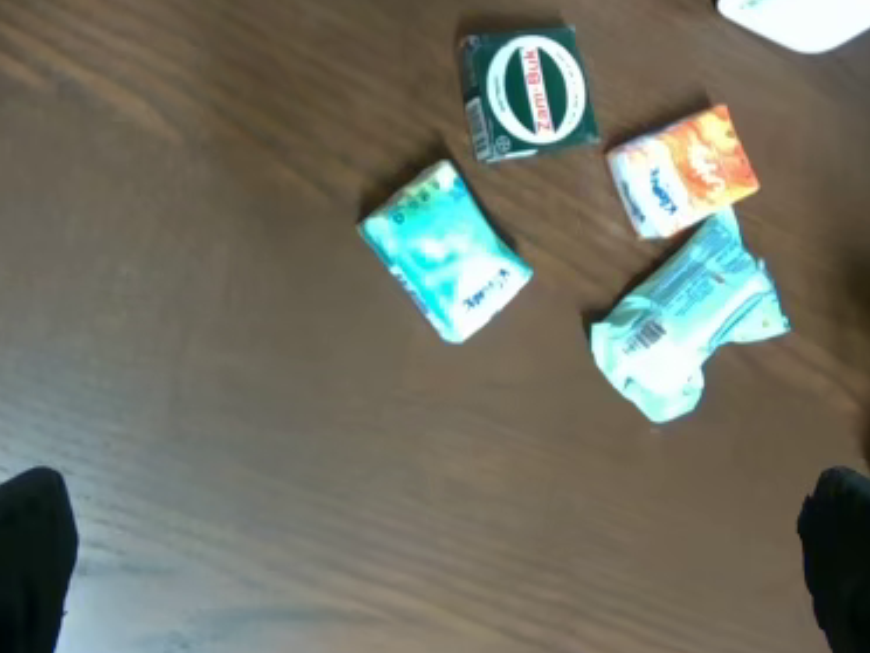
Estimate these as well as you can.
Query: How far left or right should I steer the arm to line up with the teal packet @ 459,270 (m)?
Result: To line the gripper up with the teal packet @ 459,270, it needs to move 0.014 m right.
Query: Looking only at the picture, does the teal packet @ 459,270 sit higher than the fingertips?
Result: Yep.
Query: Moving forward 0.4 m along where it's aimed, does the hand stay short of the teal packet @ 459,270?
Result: Nope.
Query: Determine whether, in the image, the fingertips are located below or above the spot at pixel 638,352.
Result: In the image, the fingertips are below the spot at pixel 638,352.
